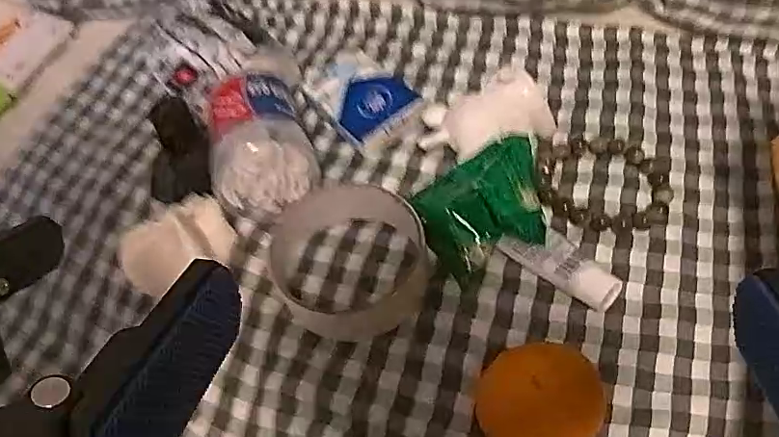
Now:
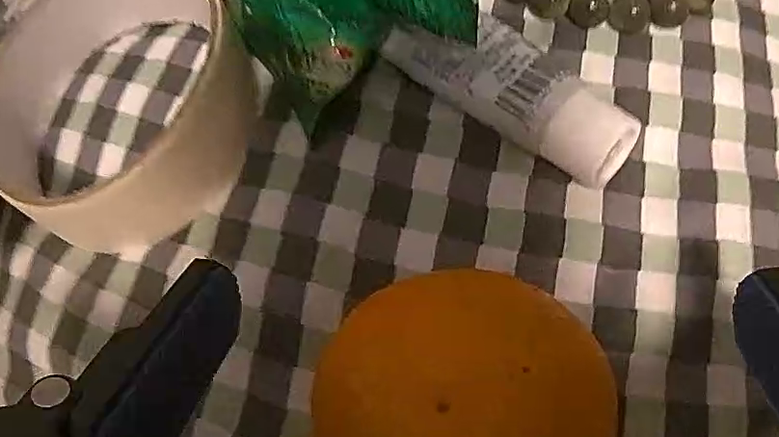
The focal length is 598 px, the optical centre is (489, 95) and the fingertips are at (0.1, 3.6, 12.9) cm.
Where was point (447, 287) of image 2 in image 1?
[537, 347]
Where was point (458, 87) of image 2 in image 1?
[535, 264]
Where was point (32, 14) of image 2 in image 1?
[284, 208]
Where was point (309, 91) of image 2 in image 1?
[467, 267]
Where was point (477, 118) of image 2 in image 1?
[544, 278]
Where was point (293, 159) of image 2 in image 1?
[453, 297]
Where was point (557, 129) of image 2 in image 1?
[583, 285]
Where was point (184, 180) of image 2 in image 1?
[399, 307]
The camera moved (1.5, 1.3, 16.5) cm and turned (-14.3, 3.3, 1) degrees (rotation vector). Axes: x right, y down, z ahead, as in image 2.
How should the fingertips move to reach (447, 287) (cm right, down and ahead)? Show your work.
Match in image 1: (537, 347)
Lens distortion: too large to triangulate
Depth by eye ≈ 10.1 cm
Right of the camera ≈ -0.7 cm
Down from the camera ≈ 3.4 cm
Offset = (right, down, depth) - fingertips = (-0.7, 3.4, 10.1) - (0.1, 3.6, 12.9) = (-0.8, -0.2, -2.8) cm
Between the fingers? maybe
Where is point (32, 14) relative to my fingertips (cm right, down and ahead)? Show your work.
Match in image 1: (284, 208)
Lens distortion: too large to triangulate
Depth by eye ≈ 14.0 cm
Right of the camera ≈ -13.8 cm
Down from the camera ≈ -2.4 cm
Offset = (right, down, depth) - fingertips = (-13.8, -2.4, 14.0) - (0.1, 3.6, 12.9) = (-13.9, -6.0, 1.1) cm
Between the fingers? no
